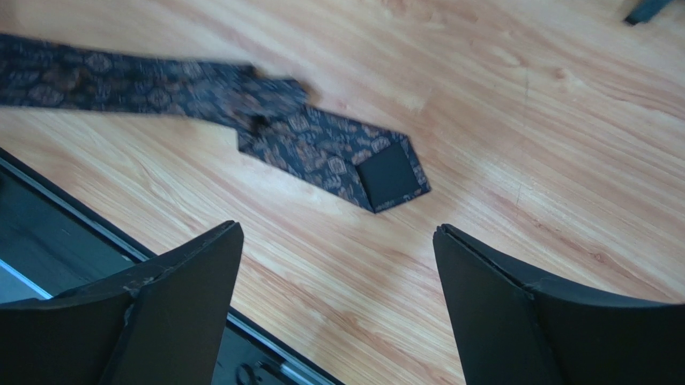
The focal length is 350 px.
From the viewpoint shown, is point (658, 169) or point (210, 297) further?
point (658, 169)

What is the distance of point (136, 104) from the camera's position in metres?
0.378

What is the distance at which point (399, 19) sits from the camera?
0.989ft

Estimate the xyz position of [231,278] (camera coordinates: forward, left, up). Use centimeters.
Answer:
(13.6, 4.4, -3.4)

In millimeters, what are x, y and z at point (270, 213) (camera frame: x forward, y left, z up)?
(365, 76, -22)

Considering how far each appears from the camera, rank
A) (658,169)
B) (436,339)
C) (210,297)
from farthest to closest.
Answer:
(436,339) > (658,169) > (210,297)

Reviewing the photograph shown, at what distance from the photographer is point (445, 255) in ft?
0.442

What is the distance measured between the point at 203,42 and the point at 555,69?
0.327 m

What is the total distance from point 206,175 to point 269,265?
0.395ft

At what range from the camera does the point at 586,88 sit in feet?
0.915

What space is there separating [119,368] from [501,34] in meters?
0.327

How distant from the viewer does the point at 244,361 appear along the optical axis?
40.5 cm

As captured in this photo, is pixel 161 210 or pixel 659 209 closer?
pixel 659 209

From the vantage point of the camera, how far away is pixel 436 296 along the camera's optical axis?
1.110 ft

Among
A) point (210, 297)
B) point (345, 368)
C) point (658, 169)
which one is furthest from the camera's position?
point (345, 368)

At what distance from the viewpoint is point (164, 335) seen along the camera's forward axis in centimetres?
8.5

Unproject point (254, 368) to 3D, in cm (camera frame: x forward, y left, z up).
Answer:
(39.9, 10.3, -20.5)

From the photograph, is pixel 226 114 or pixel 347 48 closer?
pixel 347 48

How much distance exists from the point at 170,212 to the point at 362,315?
24.5 cm

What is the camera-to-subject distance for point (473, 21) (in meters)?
0.289

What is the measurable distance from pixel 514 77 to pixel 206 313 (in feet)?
0.961

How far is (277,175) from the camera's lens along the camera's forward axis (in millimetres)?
355

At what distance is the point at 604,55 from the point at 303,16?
0.255 m
